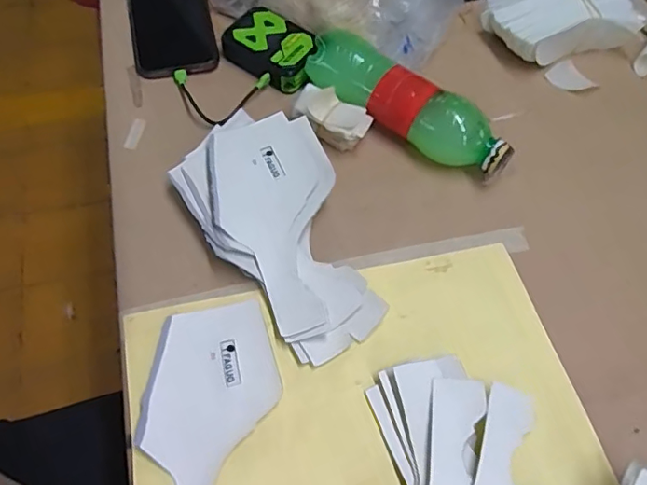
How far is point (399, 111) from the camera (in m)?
0.46
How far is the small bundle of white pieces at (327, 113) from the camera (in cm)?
49.0
